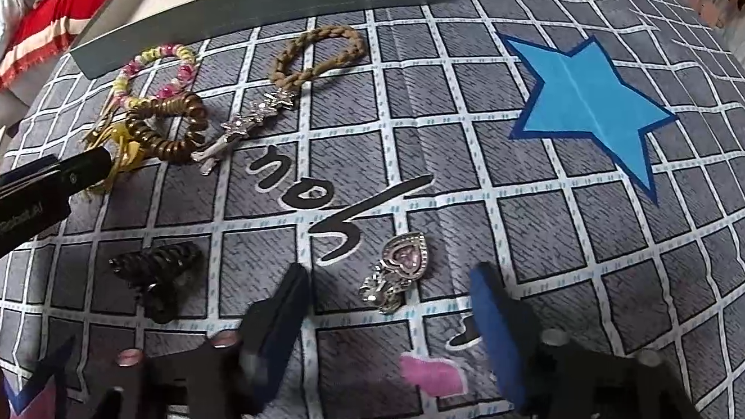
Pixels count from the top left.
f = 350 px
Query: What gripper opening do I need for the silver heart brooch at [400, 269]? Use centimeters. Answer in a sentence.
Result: Measured across, the silver heart brooch at [400, 269] comes to 1.6 centimeters.
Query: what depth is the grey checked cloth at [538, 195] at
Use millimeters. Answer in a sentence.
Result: Relative to the camera, the grey checked cloth at [538, 195] sits at a depth of 143 millimeters.
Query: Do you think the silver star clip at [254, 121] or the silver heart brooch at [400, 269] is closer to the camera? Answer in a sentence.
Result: Between the silver heart brooch at [400, 269] and the silver star clip at [254, 121], the nearer to the camera turns out to be the silver heart brooch.
